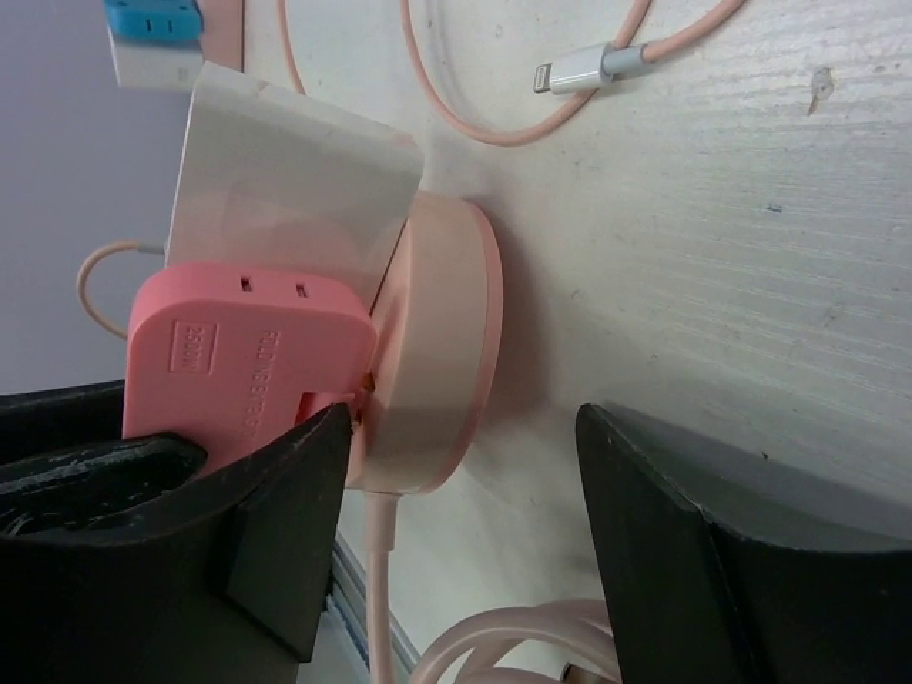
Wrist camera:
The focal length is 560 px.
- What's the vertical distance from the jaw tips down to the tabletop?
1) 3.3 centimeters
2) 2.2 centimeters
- 1
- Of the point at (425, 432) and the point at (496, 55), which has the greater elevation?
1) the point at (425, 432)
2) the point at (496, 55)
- 1
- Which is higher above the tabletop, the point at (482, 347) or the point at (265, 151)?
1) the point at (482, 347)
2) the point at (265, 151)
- 2
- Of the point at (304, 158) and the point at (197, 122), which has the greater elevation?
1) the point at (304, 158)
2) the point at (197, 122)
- 2
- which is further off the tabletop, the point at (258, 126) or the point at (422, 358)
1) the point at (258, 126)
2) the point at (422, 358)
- 1
